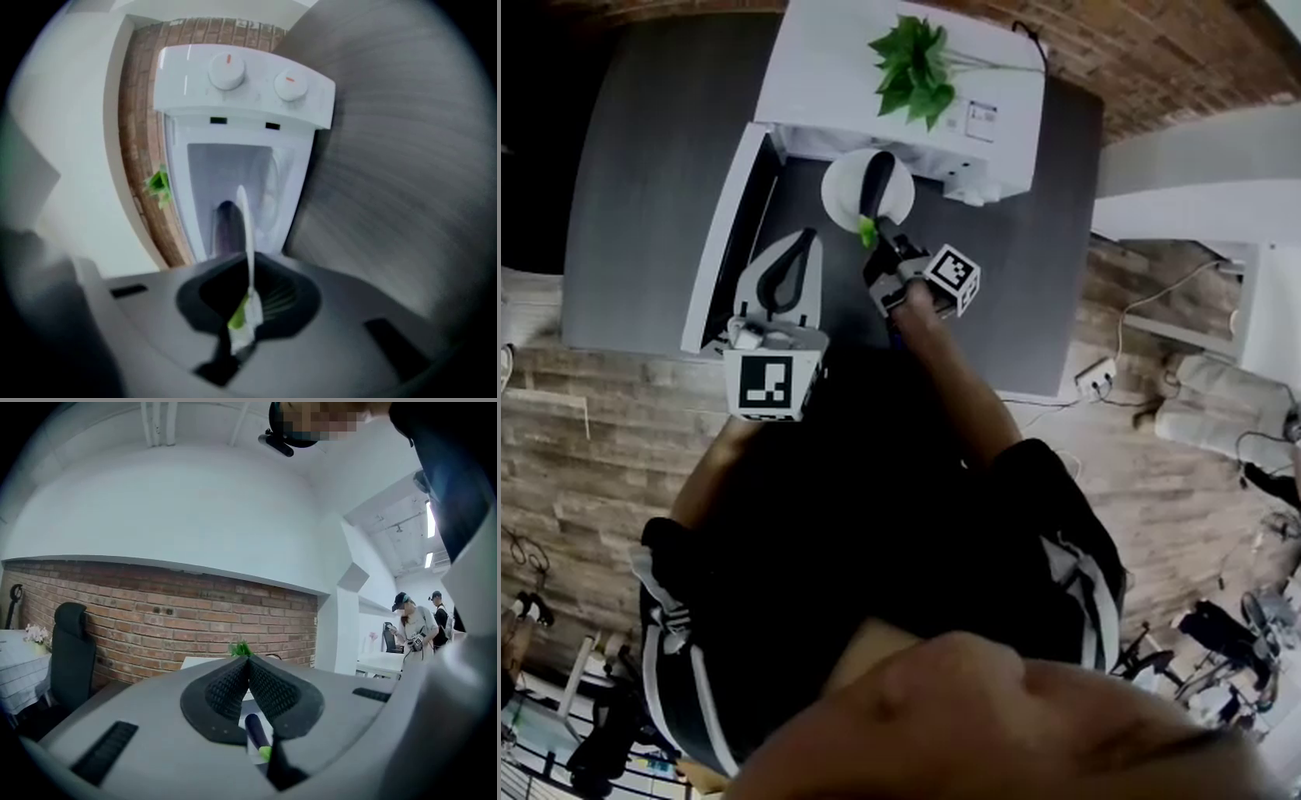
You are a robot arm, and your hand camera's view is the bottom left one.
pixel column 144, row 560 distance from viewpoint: 42.5 centimeters
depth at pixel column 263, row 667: 8.6 centimeters
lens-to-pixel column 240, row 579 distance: 69.4 centimeters
